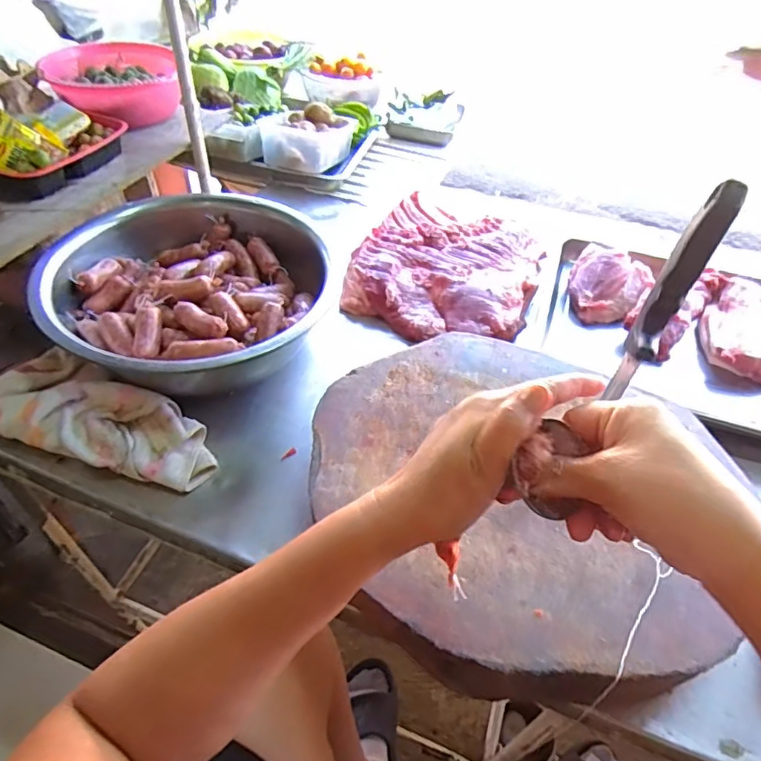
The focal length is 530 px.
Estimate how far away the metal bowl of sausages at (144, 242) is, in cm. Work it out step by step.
Edge pixels: (28, 309), (333, 282)
Real size ≈ 43.2 cm
Size in pixels = √((333 − 28)² + (309 − 282)²) = 306 px
Depth = focal length × real size / size in pixels = 530 × 43.2 / 306 = 74.8 cm
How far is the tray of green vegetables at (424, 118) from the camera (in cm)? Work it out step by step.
Edge pixels: (385, 115), (463, 115)
Real size ≈ 20.4 cm
Size in pixels = 463 − 385 = 78 px
Depth = focal length × real size / size in pixels = 530 × 20.4 / 78 = 138.6 cm
